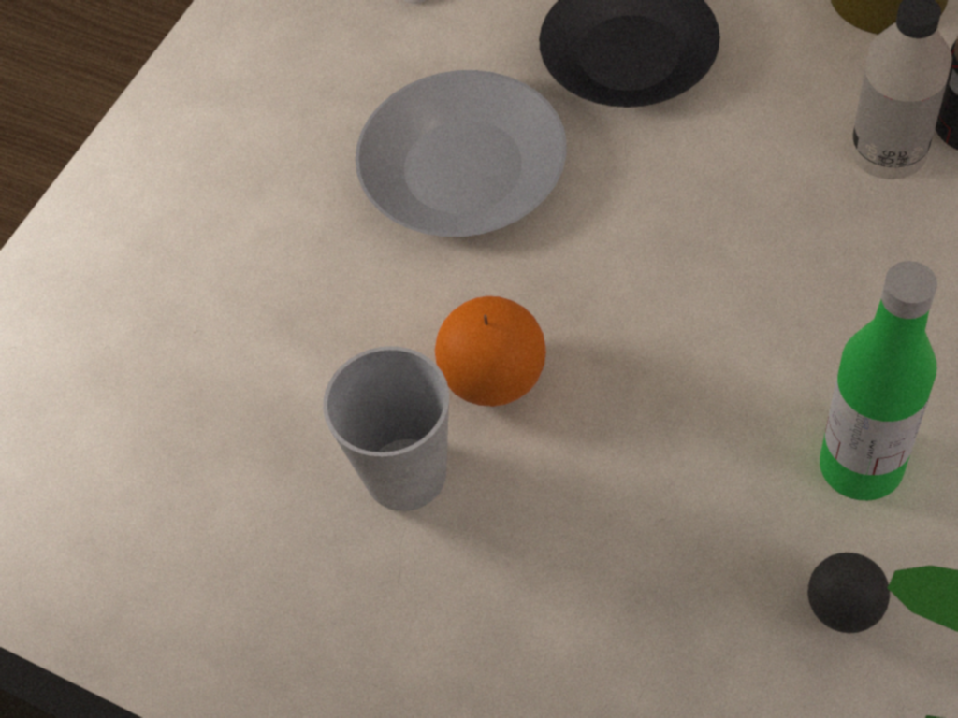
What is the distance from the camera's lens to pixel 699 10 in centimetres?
133.1

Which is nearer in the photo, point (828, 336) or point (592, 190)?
point (828, 336)

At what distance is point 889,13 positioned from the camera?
1.30 m

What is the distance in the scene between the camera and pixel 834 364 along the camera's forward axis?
1162 millimetres

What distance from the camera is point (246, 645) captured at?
42.68 inches

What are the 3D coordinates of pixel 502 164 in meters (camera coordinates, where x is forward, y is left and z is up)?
(1.281, -0.020, 0.160)

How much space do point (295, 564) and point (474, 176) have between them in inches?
14.22

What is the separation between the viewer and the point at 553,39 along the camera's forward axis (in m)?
1.33

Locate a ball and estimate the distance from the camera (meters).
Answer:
[849,593], 1.014 meters

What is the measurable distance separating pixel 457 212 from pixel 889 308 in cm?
42.9

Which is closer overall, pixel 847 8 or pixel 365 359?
pixel 365 359

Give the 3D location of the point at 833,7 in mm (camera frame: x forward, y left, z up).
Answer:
(1345, -305, 302)

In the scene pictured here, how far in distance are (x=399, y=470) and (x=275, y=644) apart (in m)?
0.15

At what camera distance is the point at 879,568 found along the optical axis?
103.0 cm

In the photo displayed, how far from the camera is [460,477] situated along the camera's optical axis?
1139 mm

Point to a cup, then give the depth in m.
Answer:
(392,419), 1.133 m

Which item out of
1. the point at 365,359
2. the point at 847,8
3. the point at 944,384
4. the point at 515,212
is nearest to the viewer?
the point at 365,359

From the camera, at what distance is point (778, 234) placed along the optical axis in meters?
1.23

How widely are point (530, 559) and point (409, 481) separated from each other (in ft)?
0.34
